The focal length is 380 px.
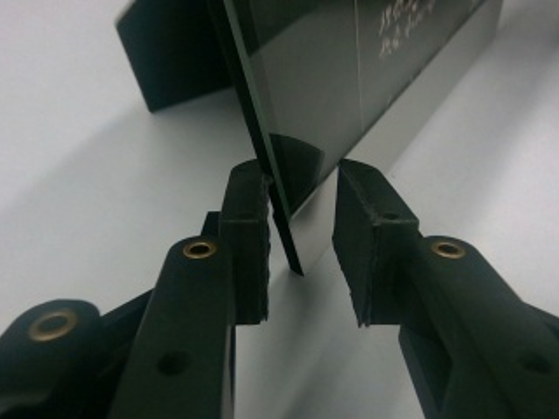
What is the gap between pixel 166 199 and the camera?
13.8 centimetres

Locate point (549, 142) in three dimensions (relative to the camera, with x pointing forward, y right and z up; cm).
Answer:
(15.3, 11.0, 2.7)

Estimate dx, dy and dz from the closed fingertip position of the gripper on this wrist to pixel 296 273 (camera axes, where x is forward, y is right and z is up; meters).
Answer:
(0.014, 0.001, -0.025)

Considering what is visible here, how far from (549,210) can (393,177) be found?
56mm

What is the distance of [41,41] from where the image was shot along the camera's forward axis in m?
0.19

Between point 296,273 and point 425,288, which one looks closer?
point 425,288

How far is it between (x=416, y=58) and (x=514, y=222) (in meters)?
0.07

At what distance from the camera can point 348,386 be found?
104 mm

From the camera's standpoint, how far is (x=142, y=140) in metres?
0.15

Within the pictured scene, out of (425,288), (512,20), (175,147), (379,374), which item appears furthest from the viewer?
(512,20)

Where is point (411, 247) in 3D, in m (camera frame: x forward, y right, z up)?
(0.071, 0.025, -0.007)

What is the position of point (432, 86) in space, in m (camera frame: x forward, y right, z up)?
(0.145, 0.059, 0.047)

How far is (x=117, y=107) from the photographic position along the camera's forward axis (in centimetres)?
16.4

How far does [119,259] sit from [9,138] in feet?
0.26

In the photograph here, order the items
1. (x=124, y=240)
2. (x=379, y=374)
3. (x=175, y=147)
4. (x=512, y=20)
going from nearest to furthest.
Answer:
(x=379, y=374)
(x=124, y=240)
(x=175, y=147)
(x=512, y=20)

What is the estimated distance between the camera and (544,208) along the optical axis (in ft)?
0.44

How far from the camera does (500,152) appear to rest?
0.15 metres

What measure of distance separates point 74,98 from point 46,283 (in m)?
0.09

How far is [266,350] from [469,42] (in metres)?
0.15

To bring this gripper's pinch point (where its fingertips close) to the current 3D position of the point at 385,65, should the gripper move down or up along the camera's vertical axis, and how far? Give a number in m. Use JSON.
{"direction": "up", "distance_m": 0.034}

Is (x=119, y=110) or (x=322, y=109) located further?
(x=119, y=110)

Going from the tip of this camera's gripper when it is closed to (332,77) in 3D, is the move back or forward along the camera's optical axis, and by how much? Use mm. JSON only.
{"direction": "back", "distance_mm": 25}

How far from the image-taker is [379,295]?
0.250ft

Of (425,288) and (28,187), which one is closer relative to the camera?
(425,288)

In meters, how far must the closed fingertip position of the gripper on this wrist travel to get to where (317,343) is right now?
0.04

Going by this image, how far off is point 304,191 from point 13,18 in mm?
210

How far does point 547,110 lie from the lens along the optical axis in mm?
162
